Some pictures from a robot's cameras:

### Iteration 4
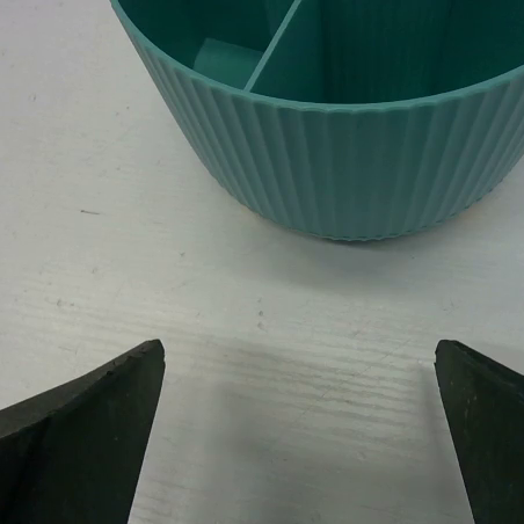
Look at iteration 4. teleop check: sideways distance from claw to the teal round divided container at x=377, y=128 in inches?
0.8 in to the right.


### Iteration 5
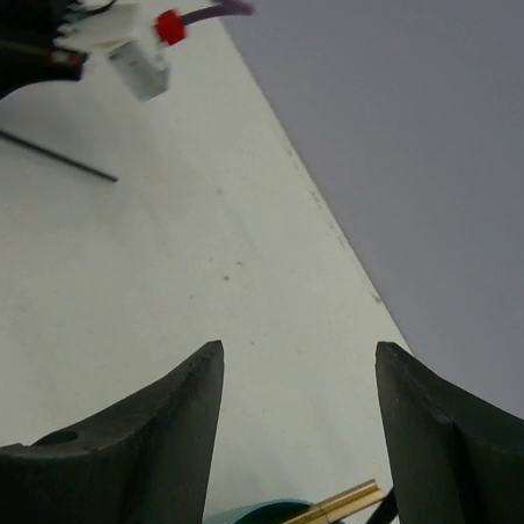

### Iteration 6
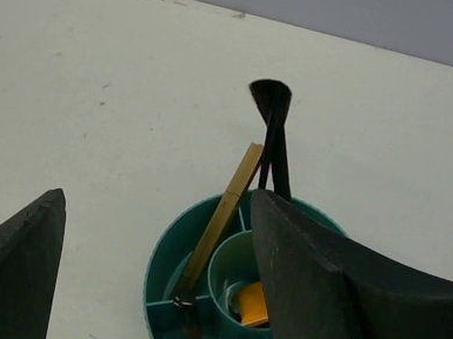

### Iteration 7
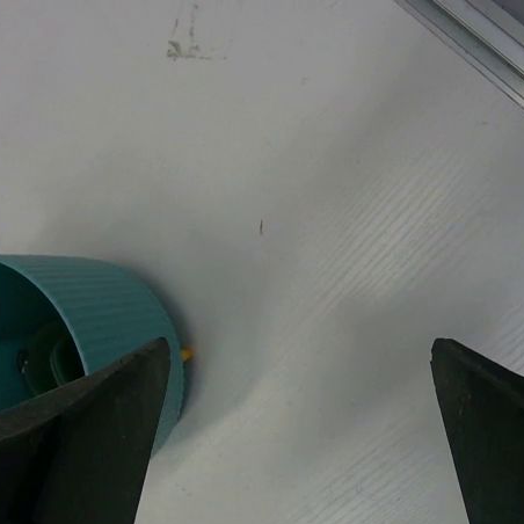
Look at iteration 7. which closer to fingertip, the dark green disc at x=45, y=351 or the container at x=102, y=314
The container.

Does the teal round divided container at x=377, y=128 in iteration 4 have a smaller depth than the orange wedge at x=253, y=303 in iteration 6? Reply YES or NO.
YES.

